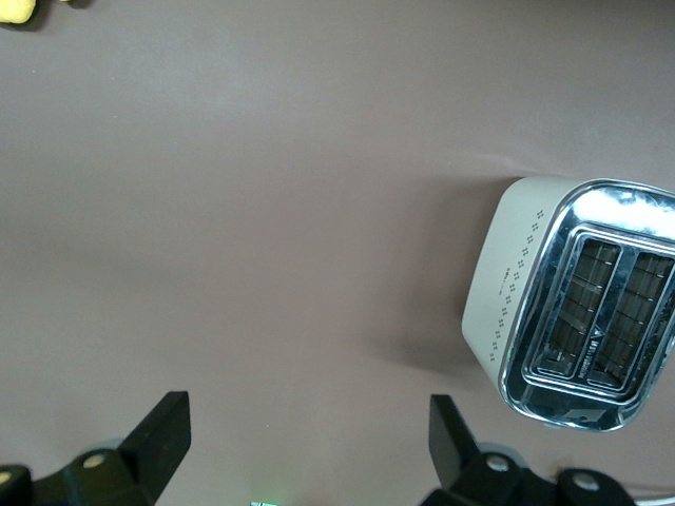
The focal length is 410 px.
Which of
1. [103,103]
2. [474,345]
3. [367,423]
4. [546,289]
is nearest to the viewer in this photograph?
[546,289]

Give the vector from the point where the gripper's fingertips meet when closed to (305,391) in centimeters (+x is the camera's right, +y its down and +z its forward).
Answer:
(-4.1, 14.5, 44.6)

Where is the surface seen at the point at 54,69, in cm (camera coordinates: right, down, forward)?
(-37.6, -24.5, 53.2)

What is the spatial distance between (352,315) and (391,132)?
25.7cm

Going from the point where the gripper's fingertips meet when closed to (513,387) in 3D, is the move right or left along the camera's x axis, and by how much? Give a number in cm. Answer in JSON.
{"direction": "right", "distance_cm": 18.3}

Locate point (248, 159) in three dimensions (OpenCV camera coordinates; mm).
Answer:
(-123, -127, 545)

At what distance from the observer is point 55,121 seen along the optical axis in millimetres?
545

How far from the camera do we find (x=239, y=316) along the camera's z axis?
590 mm

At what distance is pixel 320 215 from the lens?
0.56 m

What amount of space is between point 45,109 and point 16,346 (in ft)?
1.16

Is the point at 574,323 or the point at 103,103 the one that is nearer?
the point at 574,323

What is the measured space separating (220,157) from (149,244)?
16.1 centimetres

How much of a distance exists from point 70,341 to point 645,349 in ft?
2.42

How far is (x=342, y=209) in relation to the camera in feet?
1.82

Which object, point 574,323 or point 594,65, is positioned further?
point 594,65

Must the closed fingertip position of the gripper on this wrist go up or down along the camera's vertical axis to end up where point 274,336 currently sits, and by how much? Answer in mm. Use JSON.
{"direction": "down", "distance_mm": 60}

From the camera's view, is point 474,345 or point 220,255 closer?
point 474,345

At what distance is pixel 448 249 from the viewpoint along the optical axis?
0.56 metres

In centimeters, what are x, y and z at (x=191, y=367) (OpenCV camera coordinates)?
(-22.3, 16.9, 60.9)

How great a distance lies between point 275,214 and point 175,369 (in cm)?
28.3

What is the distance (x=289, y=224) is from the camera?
56.0cm

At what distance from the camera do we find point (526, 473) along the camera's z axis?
0.10m

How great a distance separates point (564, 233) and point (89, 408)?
699 millimetres

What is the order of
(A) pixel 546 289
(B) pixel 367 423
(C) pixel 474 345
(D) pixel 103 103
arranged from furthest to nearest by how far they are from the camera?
(B) pixel 367 423, (D) pixel 103 103, (C) pixel 474 345, (A) pixel 546 289

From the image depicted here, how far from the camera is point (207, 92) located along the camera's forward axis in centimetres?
53.1

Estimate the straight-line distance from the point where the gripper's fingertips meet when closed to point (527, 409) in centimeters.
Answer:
32.9

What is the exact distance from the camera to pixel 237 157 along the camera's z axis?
545 millimetres
